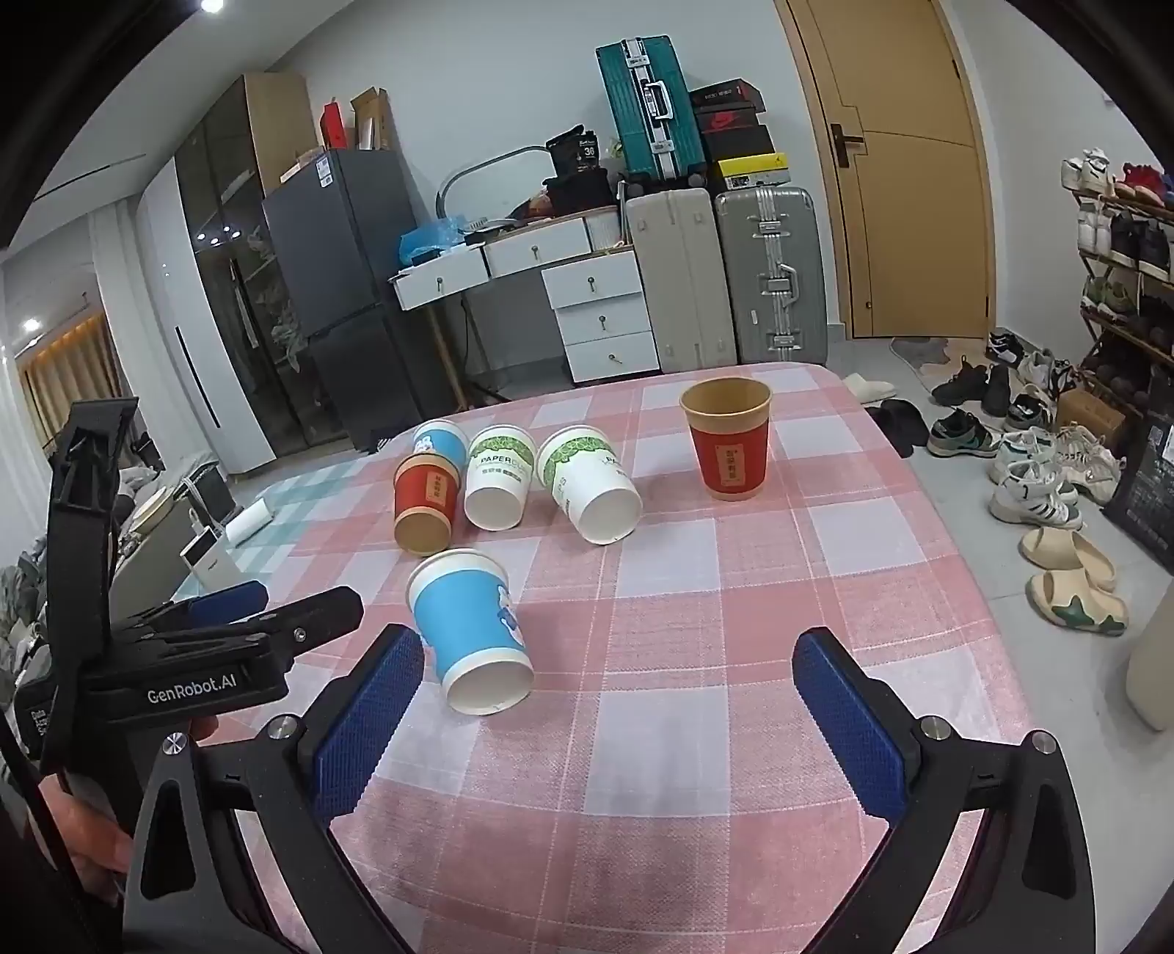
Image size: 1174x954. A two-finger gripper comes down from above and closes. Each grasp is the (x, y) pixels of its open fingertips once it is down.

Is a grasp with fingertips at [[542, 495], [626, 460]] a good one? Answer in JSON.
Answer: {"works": true}

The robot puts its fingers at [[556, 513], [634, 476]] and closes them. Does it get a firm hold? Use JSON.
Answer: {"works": true}

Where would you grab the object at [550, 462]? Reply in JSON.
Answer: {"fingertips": [[544, 504], [632, 463]]}

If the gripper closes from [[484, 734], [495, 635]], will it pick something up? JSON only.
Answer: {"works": false, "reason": "finger_hits_object"}

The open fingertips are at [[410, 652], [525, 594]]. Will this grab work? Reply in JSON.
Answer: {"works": true}

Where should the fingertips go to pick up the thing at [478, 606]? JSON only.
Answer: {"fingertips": [[416, 659], [530, 602]]}

